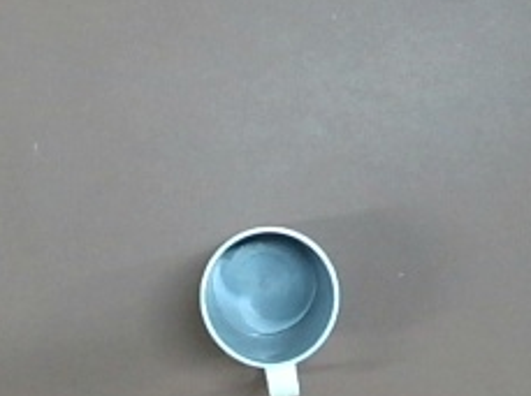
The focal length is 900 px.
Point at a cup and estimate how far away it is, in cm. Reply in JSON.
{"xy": [270, 283], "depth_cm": 61.4}
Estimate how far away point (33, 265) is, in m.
0.621
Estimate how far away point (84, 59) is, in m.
0.605
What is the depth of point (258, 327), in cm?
61.7
